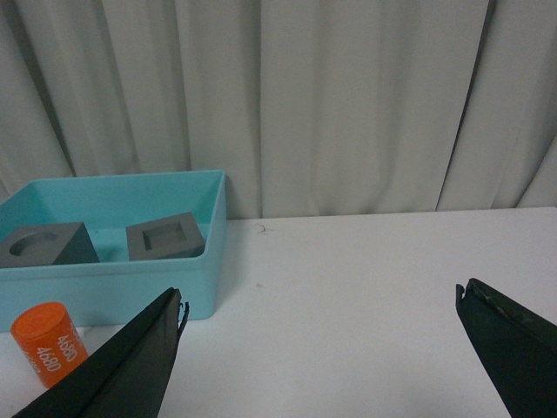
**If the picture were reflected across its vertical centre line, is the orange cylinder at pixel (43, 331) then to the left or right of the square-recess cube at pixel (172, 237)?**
Right

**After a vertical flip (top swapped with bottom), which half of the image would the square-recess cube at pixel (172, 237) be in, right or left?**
Left

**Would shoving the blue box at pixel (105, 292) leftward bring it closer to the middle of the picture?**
No

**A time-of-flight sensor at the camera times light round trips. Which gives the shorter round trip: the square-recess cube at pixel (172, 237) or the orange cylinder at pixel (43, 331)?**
The orange cylinder

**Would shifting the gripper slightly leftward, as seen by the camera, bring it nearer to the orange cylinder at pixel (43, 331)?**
Yes

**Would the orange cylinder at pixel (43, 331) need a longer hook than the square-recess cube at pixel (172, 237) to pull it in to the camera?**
No

